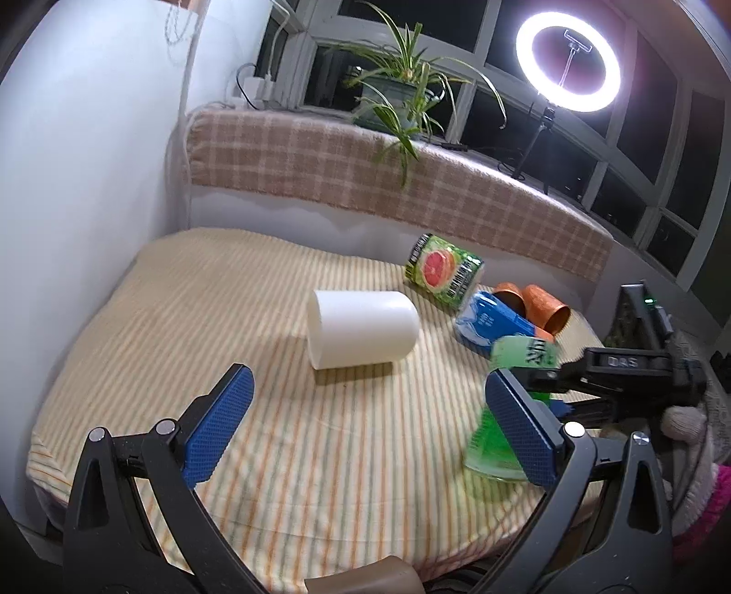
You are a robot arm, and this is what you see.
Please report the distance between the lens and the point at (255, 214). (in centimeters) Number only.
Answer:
46
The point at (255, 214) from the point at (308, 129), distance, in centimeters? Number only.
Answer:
18
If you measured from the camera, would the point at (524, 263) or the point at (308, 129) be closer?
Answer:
point at (308, 129)
